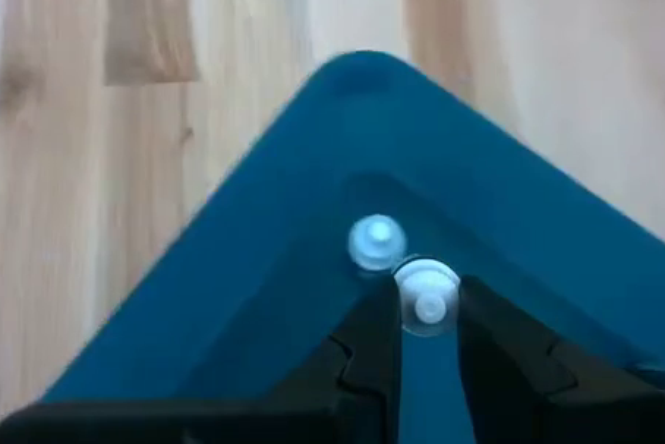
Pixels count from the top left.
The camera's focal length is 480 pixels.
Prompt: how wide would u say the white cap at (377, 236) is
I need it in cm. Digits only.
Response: 1.7

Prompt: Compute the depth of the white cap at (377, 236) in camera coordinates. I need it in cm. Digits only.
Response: 14.2

